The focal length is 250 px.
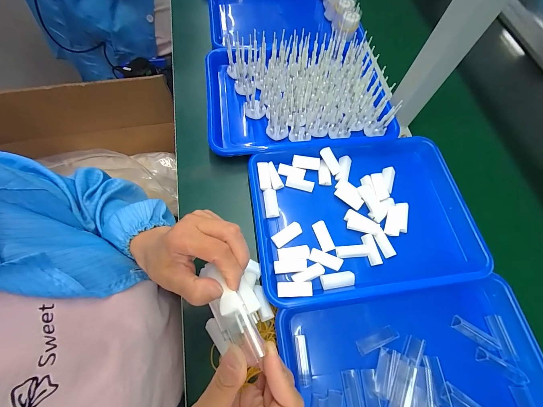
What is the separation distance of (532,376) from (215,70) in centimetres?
68.3

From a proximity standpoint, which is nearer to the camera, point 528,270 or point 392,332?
point 392,332

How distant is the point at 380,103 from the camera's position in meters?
0.449

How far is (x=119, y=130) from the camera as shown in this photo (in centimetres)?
71.7

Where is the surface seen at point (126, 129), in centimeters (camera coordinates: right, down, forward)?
(-41.3, -21.1, 72.0)

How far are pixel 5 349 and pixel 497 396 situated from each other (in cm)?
51.4

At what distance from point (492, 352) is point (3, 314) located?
528 mm

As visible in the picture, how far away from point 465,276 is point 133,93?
29.53 inches

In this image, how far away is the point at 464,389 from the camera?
32.0cm

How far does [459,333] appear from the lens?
349 millimetres

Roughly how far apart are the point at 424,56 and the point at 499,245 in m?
0.488

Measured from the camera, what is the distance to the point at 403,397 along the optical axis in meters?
0.304

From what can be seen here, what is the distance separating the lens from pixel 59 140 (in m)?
0.684

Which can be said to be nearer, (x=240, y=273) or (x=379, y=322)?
(x=240, y=273)

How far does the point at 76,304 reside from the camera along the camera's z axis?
8.80 inches

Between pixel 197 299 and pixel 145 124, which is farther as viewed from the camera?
pixel 145 124

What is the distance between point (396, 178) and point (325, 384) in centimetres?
33.3

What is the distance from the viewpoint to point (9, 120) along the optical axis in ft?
1.954

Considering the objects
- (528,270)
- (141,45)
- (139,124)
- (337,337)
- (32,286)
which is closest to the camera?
(32,286)

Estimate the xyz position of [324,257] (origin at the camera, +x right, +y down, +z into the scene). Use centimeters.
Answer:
(7.7, 8.0, 36.7)

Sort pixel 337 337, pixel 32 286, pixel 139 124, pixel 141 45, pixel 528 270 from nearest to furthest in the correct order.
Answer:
pixel 32 286 < pixel 337 337 < pixel 528 270 < pixel 139 124 < pixel 141 45

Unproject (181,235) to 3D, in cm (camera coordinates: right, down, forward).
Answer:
(-7.7, 2.8, 21.7)

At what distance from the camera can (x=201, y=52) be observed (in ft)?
1.788
